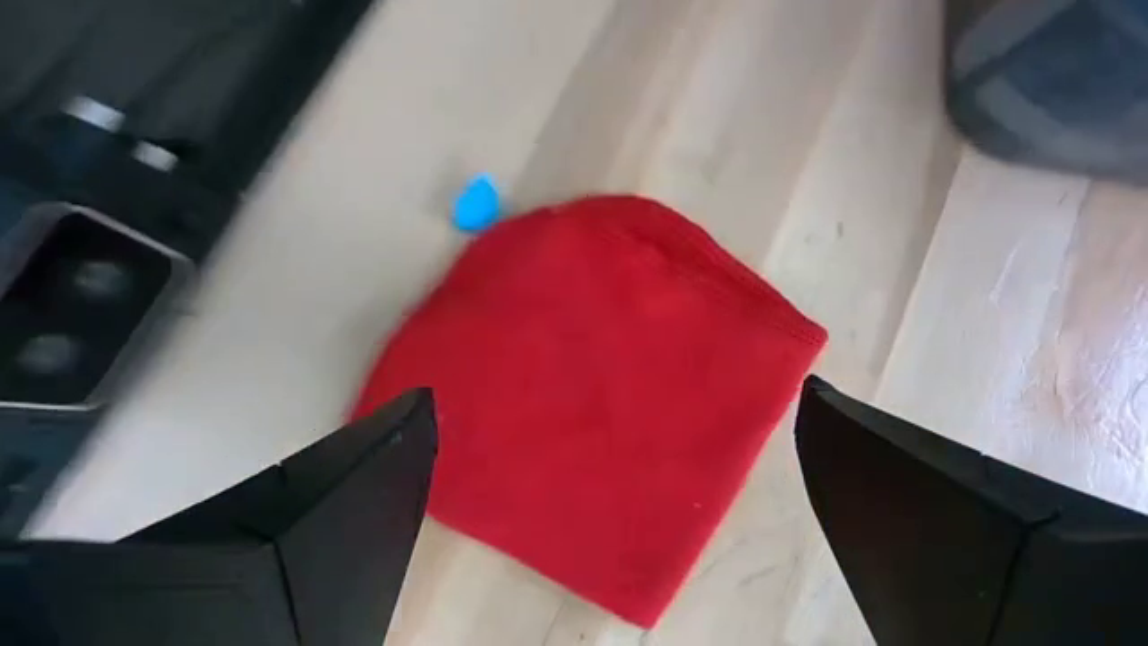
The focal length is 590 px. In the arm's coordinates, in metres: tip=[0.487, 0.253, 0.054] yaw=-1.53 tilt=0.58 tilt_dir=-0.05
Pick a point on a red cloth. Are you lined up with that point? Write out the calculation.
Red cloth: pixel (601, 395)
Where the gripper would land: (599, 429)
Gap right in the picture ≈ 0.000 m
Gap up in the picture ≈ 0.009 m
Picture right, in the arm's axes = (cos(yaw), sin(yaw)) = (cos(-1.53), sin(-1.53)) = (0.041, -0.999)
Picture up, in the arm's axes = (-sin(yaw), cos(yaw)) = (0.999, 0.041)
Move = gap right × picture right + gap up × picture up = 0.000 × (0.041, -0.999) + 0.009 × (0.999, 0.041) = (0.009, 0.000) m
Target = tip + move = (0.487, 0.253) + (0.009, 0.000) = (0.496, 0.253) m
Length of the move = √(0.009² + 0.000²) = 0.009 m
Lined up (within 0.02 m)? 0.009 < 0.02, so yes
